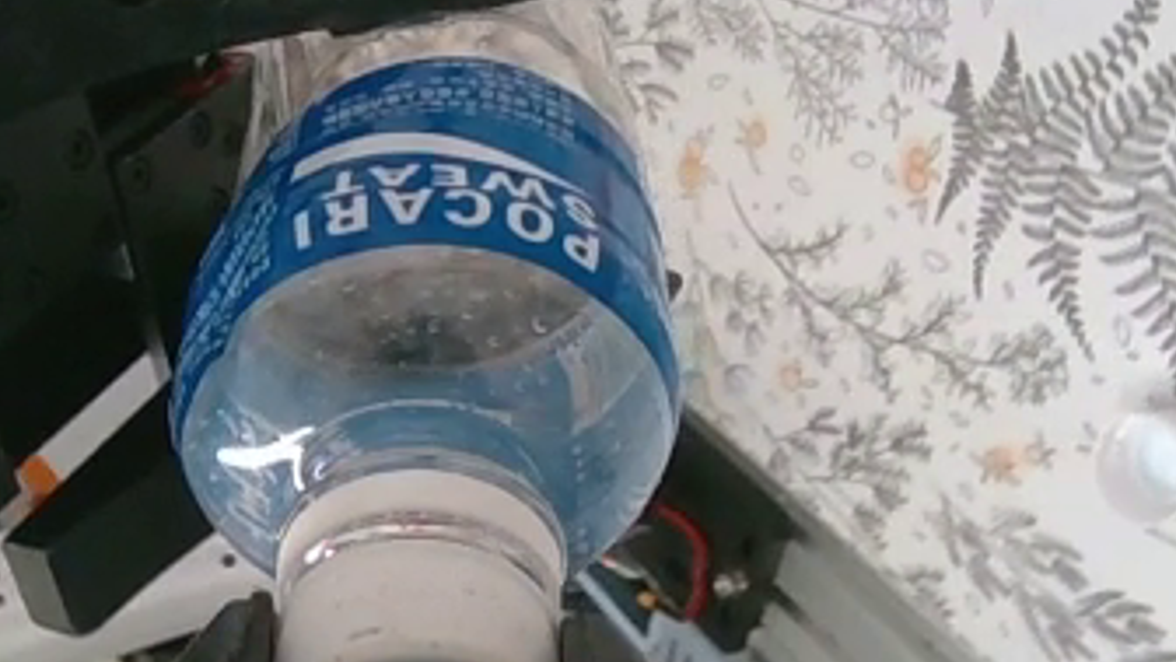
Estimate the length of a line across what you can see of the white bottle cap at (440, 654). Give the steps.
Physical size ≈ 2.6 cm
Edge pixels: (279, 652), (555, 657)
Size in the image = √((555 - 279)² + (657 - 652)²) = 276 px
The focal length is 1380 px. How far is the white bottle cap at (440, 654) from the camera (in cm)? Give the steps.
Distance from the camera = focal length × physical size / size in the image = 1380 × 2.6 / 276 = 13.0 cm
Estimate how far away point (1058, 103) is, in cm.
38.7
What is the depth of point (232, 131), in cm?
24.9
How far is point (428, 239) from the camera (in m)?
0.151
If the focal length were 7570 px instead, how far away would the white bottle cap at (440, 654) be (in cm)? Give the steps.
Distance from the camera = focal length × physical size / size in the image = 7570 × 2.6 / 276 = 71.3 cm
